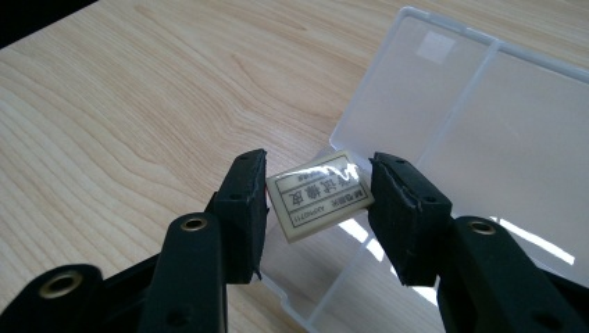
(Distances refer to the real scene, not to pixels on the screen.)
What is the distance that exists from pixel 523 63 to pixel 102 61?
10.22 inches

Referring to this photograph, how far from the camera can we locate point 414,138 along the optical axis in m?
0.14

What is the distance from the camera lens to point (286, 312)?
13.0 cm

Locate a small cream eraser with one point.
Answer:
[318,196]

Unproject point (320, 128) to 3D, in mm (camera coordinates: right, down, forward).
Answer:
(16, -23, 185)

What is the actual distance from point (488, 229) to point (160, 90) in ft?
0.67

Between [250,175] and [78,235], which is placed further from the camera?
[78,235]

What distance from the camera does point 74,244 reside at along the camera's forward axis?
15.0 cm

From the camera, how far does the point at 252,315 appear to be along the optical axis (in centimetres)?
13.1

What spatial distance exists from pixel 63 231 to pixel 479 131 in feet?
0.67

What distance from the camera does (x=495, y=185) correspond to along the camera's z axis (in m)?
0.13

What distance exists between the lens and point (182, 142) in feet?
0.60

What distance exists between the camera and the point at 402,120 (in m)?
0.14

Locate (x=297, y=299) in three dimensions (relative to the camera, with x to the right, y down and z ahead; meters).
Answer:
(0.002, 0.059, 0.134)

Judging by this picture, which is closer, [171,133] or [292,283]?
[292,283]

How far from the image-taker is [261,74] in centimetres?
21.3

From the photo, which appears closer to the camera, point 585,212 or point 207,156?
point 585,212

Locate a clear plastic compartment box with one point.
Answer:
(486, 118)

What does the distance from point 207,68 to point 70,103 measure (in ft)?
0.31
